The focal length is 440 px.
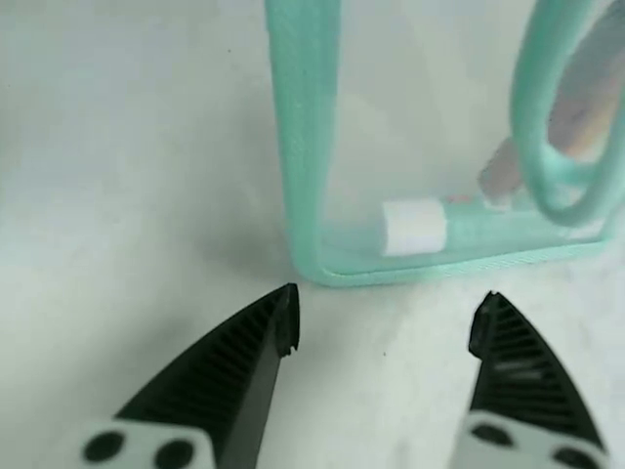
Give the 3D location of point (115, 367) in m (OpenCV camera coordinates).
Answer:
(-0.076, 0.049, 0.163)

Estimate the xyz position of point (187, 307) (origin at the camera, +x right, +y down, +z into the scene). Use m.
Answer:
(-0.053, 0.028, 0.171)

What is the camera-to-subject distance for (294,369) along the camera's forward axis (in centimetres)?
16.6

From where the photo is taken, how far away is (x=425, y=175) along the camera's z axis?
197 mm

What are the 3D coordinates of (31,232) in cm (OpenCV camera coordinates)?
(-11.6, -0.1, 17.6)

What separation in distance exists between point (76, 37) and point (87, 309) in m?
0.13

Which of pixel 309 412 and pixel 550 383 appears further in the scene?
pixel 309 412

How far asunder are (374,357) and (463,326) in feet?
0.13

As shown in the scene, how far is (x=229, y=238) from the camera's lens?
0.18 meters

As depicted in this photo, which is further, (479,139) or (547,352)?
(479,139)

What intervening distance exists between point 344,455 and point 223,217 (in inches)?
4.04

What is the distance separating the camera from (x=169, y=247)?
0.18m

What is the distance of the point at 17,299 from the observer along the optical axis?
0.17 m

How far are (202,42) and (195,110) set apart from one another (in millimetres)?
41

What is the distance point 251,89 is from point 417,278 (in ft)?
0.38

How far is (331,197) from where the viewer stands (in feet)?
0.64

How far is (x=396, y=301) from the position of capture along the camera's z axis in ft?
0.59

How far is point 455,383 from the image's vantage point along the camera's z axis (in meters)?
0.17

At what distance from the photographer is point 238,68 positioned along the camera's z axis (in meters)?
0.21

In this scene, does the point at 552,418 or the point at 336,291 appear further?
the point at 336,291

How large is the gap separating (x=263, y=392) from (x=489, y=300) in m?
0.07
